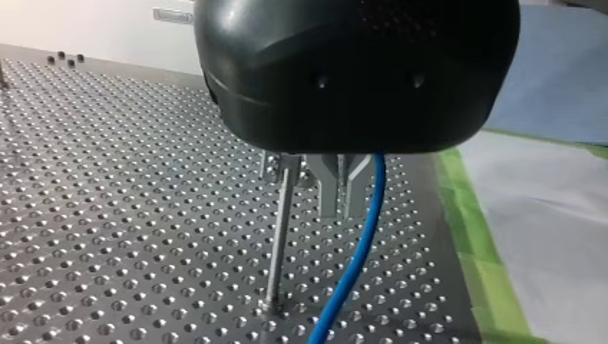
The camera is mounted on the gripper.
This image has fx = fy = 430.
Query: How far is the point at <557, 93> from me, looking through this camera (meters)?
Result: Around 0.810 m.
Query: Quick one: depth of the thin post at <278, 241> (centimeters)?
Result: Approximately 27.9 cm.
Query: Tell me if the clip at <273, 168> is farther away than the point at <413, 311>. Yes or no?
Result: no
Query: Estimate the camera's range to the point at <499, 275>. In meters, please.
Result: The depth is 0.379 m.
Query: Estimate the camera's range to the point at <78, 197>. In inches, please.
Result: Around 15.1 in.
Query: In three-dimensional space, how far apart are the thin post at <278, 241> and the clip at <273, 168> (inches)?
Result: About 2.1 in apart.
